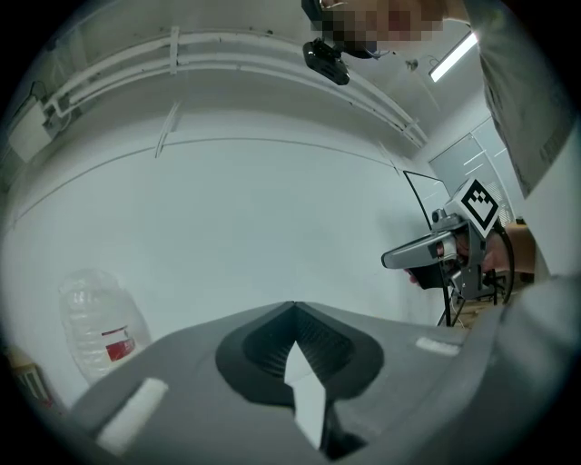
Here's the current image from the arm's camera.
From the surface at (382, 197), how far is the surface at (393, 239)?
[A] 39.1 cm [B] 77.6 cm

A

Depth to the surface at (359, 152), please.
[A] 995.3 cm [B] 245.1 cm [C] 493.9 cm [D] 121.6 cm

D

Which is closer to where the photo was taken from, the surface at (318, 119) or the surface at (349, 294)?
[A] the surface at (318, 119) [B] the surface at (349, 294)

B

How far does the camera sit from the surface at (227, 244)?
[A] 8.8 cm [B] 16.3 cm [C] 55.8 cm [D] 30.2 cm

C

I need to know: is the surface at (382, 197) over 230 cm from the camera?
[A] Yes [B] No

B

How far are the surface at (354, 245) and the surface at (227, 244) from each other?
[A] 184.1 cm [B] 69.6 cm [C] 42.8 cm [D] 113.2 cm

B

